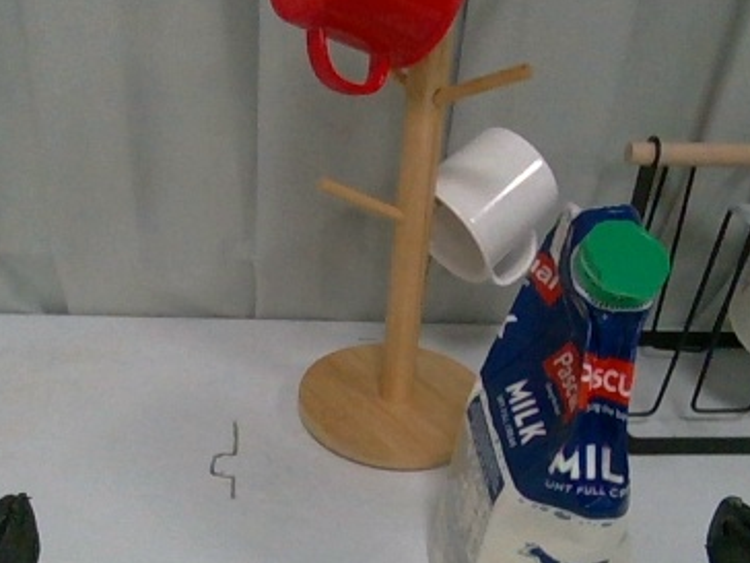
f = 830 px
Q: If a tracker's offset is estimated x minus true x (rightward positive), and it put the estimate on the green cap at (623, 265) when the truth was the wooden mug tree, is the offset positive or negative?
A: positive
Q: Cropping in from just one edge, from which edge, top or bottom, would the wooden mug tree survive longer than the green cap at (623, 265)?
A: top
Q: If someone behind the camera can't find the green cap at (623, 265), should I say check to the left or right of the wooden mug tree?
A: right
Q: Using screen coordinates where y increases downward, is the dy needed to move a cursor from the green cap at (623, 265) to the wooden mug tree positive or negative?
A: positive
